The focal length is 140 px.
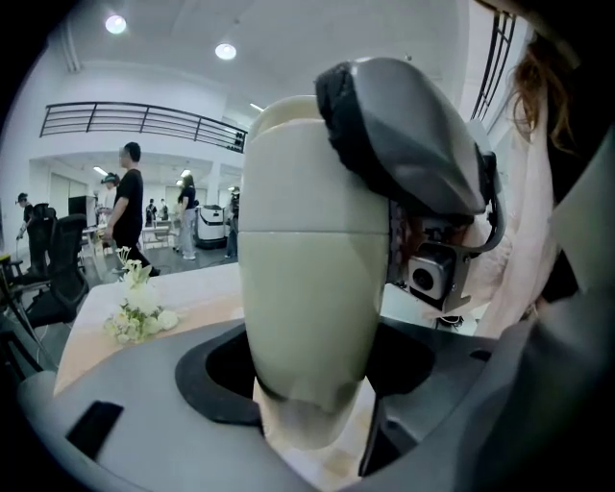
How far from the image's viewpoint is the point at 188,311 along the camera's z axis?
0.273m

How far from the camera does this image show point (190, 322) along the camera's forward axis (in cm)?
24.5
